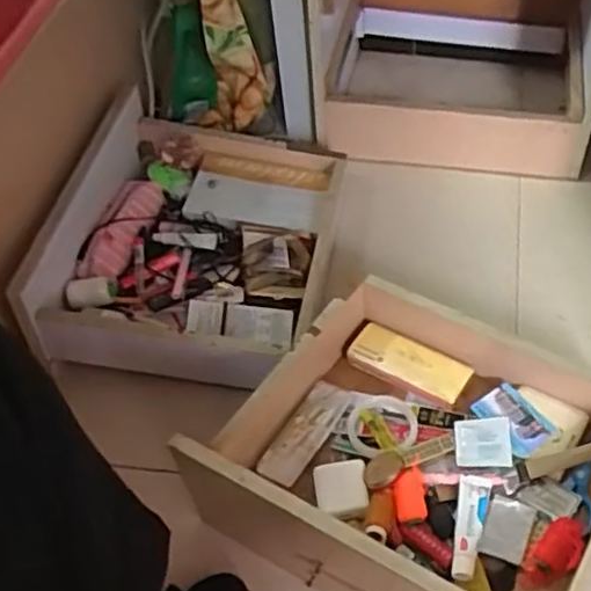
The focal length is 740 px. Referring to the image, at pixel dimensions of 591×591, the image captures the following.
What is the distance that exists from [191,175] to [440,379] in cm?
49.9

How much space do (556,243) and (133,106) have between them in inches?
25.02

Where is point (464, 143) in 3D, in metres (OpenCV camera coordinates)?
(0.264, -0.234, 1.136)

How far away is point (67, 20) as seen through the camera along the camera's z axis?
938 mm

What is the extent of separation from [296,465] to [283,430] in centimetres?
4.0

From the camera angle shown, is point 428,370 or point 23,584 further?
point 428,370

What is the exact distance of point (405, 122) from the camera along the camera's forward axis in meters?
1.12

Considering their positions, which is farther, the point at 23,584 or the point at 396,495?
the point at 396,495

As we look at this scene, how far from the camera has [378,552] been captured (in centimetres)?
58.7

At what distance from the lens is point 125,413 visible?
34.38 inches

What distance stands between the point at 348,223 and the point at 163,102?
0.32 m

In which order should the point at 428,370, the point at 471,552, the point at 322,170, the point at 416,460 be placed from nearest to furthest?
the point at 471,552, the point at 416,460, the point at 428,370, the point at 322,170

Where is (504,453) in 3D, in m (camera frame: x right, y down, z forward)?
(0.220, 0.166, 0.737)

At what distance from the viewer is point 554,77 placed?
1.31 metres

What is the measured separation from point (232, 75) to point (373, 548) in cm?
77.0

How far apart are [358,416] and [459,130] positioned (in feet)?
1.73

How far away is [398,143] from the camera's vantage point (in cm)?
115.6

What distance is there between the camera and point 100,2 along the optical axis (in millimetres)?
1013

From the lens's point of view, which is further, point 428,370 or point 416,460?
point 428,370

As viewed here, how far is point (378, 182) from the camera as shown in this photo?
3.885ft

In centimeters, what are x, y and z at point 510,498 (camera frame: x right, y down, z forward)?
(22.1, 20.8, 71.5)

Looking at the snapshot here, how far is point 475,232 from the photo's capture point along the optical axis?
109.6cm

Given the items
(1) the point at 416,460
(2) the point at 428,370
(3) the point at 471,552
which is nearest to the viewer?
(3) the point at 471,552
